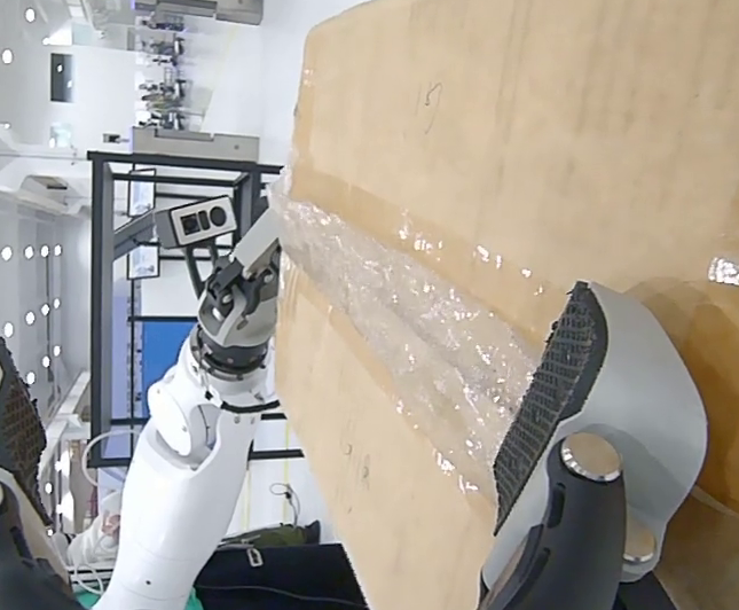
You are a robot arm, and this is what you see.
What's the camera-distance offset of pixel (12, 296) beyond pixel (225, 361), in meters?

5.58

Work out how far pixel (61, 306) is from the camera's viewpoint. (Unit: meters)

6.19

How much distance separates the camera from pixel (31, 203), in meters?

6.03

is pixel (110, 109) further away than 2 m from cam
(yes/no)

Yes

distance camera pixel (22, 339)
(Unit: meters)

6.05

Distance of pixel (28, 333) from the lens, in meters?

6.08

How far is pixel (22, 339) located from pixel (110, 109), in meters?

2.85

